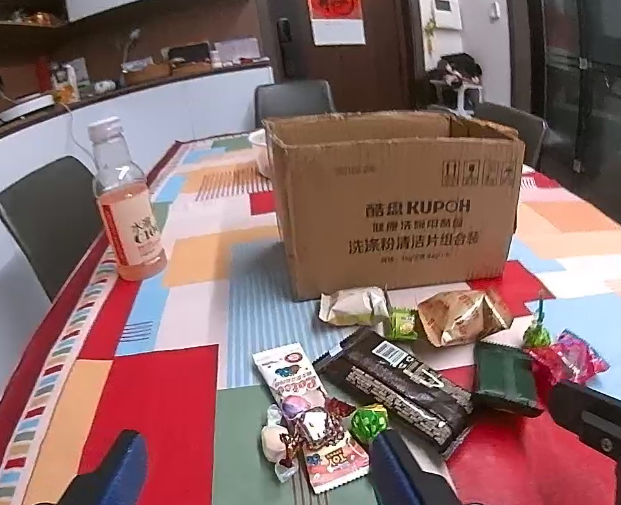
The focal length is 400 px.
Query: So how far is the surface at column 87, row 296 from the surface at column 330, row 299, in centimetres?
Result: About 29 centimetres.
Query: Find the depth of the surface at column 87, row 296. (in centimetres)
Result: About 42 centimetres.
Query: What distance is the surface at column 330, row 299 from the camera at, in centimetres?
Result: About 36 centimetres.
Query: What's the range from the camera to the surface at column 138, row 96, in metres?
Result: About 1.90 metres.
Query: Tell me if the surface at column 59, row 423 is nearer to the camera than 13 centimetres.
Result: No.
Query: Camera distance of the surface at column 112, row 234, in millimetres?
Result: About 420 millimetres.
